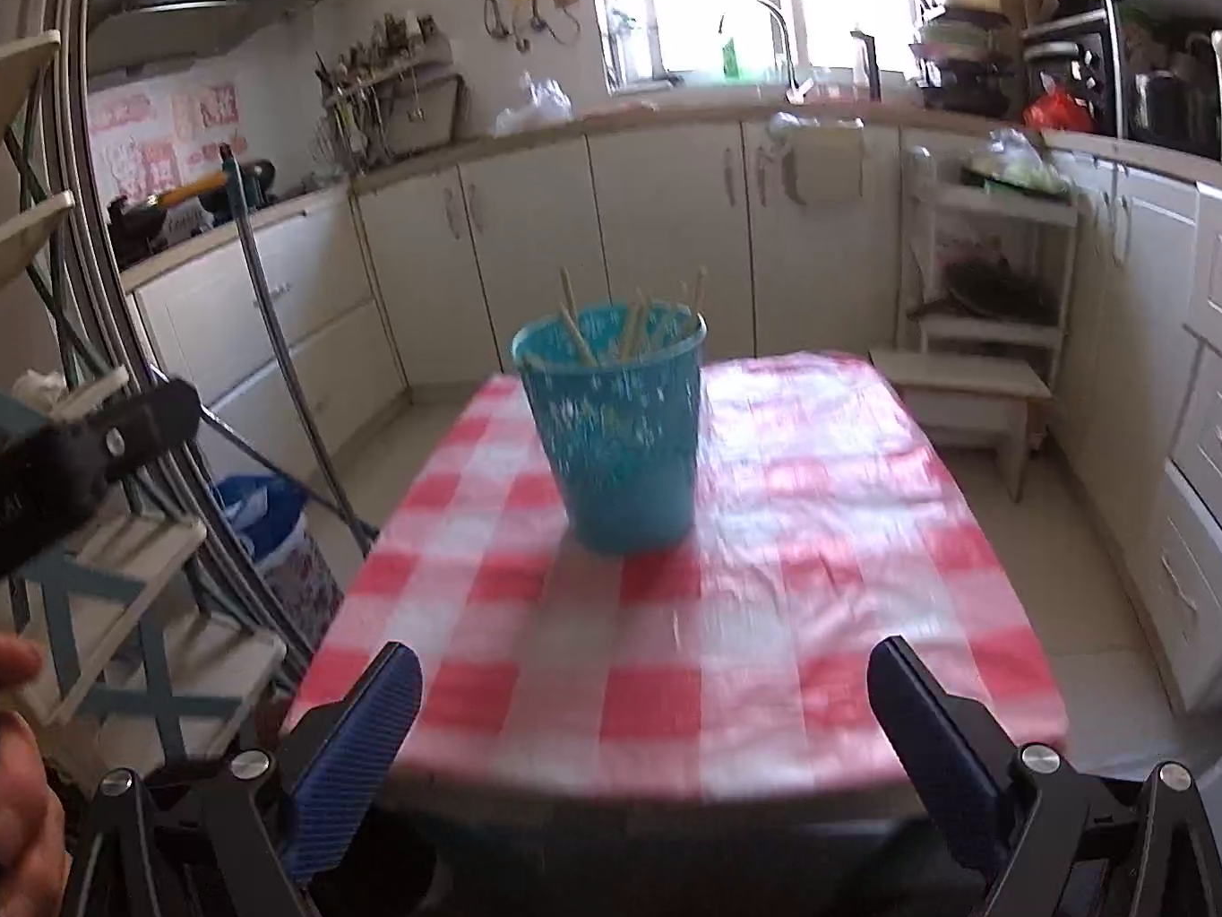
Does the teal basket measure wider than 4.7 centimetres across? (Y/N) Y
From the image, estimate how long the teal basket really is. Report lengths in cm. 19.8 centimetres
Straight-line distance, the red-and-white checked cloth at (x=709, y=668) to the teal basket at (x=614, y=425) (cm)? 16.6 centimetres
